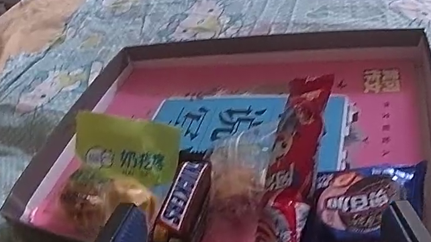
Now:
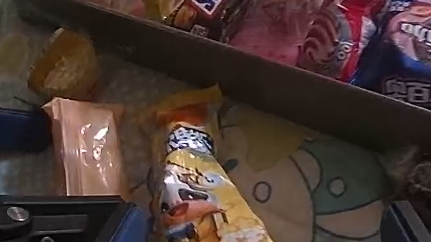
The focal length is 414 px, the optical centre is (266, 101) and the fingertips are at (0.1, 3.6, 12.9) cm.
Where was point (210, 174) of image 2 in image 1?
out of view
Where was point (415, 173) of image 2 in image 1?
out of view
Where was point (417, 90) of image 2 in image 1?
out of view
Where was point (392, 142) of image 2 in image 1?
out of view
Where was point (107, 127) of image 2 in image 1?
out of view
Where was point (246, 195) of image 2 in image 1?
out of view
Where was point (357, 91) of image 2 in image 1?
out of view
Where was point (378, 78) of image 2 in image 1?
out of view
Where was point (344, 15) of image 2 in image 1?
[279, 211]
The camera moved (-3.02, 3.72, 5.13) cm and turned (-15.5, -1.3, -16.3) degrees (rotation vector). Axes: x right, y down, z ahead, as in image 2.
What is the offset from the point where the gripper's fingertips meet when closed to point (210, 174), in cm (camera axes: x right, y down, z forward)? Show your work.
In image 1: out of view, so can't triangulate
Estimated depth ≈ 13.3 cm
Right of the camera = (x − centre x) × depth / focal length = (210 − 266) × 13.3 / 414 = -1.8 cm
Down from the camera = (y − centre y) × depth / focal length = (174 − 101) × 13.3 / 414 = 2.3 cm
From the fingertips = (right, down, depth) − fingertips = (-1.8, 2.3, 13.3) − (0.1, 3.6, 12.9) = (-1.9, -1.3, 0.4) cm
Between the fingers? maybe
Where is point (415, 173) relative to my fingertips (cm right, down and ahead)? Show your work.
In image 1: out of view, so can't triangulate
Estimated depth ≈ 14.6 cm
Right of the camera ≈ 5.6 cm
Down from the camera ≈ 2.7 cm
From the fingertips = (right, down, depth) − fingertips = (5.6, 2.7, 14.6) − (0.1, 3.6, 12.9) = (5.5, -0.9, 1.7) cm
Between the fingers? no
